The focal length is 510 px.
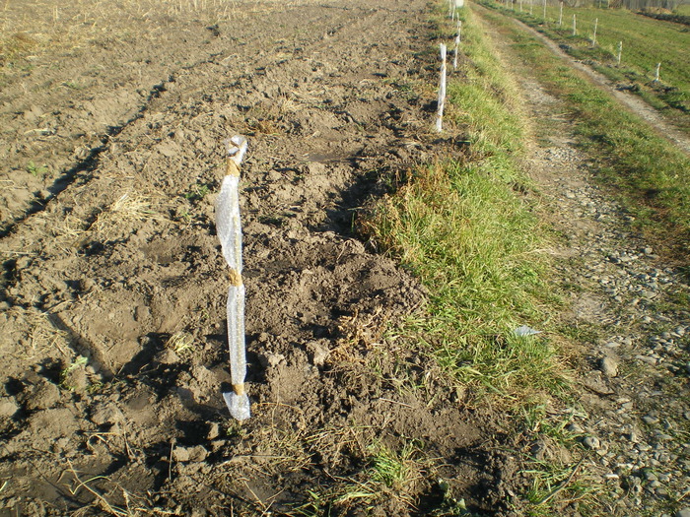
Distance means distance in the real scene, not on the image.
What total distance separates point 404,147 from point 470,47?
9743 millimetres

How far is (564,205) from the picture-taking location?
6.77 meters

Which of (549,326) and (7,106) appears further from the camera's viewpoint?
(7,106)

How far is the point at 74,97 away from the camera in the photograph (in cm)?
902

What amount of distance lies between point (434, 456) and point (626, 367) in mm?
1898

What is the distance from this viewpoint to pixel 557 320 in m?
4.50

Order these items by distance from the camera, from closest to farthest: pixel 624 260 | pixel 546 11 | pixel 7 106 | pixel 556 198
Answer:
pixel 624 260
pixel 556 198
pixel 7 106
pixel 546 11

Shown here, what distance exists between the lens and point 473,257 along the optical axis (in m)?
4.88

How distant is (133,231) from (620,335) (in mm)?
4583

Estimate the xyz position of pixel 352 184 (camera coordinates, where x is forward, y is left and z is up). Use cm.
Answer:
(645, -9, 93)

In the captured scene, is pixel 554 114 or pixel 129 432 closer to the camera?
pixel 129 432

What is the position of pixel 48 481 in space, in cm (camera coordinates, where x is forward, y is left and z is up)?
(279, 160, -121)

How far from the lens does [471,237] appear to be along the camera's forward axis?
5039mm

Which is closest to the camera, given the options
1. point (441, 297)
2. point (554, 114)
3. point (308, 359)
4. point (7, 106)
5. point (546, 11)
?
point (308, 359)

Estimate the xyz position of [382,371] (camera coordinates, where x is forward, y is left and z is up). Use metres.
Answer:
(3.58, -0.26, -0.79)

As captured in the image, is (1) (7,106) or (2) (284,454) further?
(1) (7,106)

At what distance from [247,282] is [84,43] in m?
11.9

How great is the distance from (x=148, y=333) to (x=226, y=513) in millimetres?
1709

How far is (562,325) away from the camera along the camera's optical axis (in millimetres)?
4430

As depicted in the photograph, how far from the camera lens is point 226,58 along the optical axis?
1213 cm

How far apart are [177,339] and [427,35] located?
16.3 metres

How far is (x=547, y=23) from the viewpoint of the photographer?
27047 mm

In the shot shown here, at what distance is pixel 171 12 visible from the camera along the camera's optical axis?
18.6 m
